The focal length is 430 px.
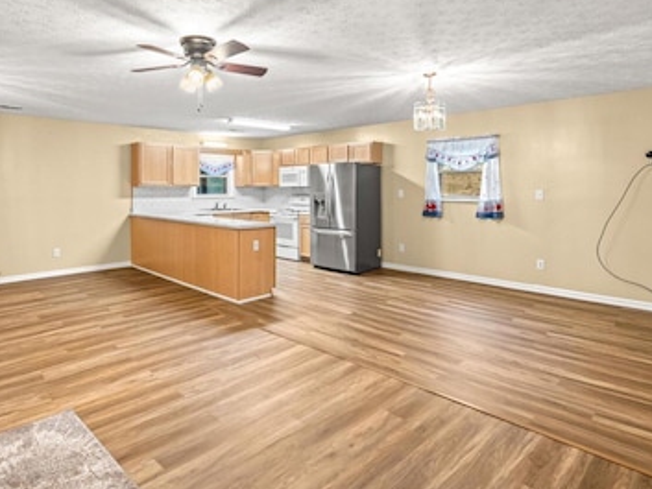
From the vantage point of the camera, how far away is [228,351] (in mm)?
3546

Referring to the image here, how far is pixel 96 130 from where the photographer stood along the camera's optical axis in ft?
20.1

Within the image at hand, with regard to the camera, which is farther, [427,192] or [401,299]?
[427,192]

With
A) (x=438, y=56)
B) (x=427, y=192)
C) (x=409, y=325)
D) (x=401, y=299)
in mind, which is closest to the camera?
(x=438, y=56)

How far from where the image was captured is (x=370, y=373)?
3.31 m

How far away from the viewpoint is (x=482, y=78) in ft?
13.8

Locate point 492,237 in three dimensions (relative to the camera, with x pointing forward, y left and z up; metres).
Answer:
(6.23, -2.15, 0.18)

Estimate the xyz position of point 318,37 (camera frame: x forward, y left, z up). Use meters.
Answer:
(2.79, 0.07, 1.44)

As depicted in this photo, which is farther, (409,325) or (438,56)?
(409,325)

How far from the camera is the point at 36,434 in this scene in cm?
226

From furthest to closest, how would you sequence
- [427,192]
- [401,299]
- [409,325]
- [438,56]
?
1. [427,192]
2. [401,299]
3. [409,325]
4. [438,56]

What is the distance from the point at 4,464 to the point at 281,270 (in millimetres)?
4965

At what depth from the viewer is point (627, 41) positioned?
3.28 m

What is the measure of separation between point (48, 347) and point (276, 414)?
2133 mm

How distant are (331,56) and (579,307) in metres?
4.00

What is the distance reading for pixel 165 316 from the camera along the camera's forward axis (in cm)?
434

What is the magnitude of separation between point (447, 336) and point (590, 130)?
3.14m

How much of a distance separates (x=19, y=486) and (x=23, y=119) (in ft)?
17.4

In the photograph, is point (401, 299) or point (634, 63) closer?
point (634, 63)

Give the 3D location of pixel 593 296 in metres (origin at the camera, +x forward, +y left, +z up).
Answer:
(5.58, -2.97, -0.51)

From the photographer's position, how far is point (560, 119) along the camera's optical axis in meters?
5.51

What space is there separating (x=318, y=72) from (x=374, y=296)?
284cm

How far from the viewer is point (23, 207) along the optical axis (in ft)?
18.0
